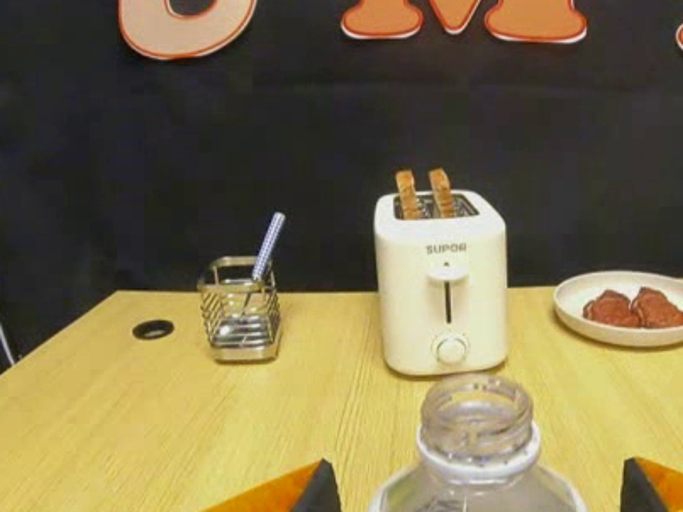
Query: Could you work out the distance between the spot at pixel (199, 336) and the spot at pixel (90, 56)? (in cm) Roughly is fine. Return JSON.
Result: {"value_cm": 52}
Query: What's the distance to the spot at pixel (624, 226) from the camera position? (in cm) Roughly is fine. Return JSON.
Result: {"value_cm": 73}
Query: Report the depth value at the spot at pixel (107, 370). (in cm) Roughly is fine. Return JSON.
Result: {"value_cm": 54}
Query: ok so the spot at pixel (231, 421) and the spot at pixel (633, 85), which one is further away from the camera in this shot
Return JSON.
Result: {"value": "spot at pixel (633, 85)"}
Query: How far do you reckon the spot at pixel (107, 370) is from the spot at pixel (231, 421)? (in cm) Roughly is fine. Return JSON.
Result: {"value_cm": 18}
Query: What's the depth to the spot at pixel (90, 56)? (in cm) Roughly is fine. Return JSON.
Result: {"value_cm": 75}
